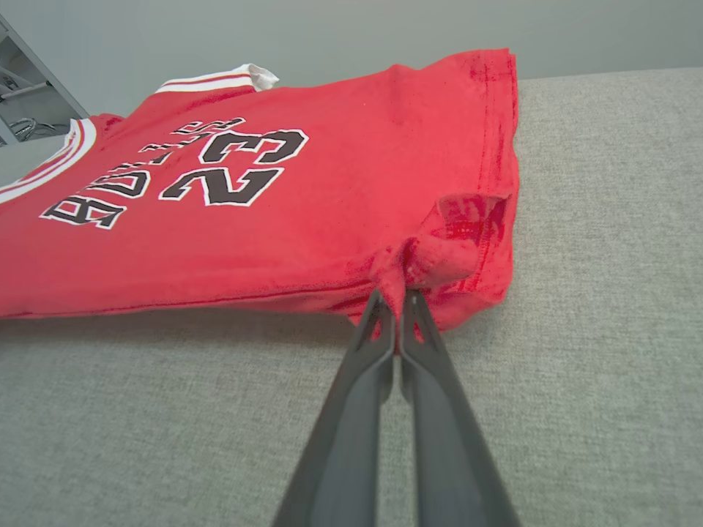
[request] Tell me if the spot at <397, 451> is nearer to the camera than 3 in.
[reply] no
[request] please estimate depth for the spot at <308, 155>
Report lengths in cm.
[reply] 24.0
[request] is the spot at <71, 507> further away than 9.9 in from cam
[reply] no
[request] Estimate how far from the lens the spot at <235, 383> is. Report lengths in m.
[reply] 0.157
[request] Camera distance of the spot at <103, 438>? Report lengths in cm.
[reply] 15.9
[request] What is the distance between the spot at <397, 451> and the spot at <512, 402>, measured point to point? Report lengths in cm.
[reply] 4.5
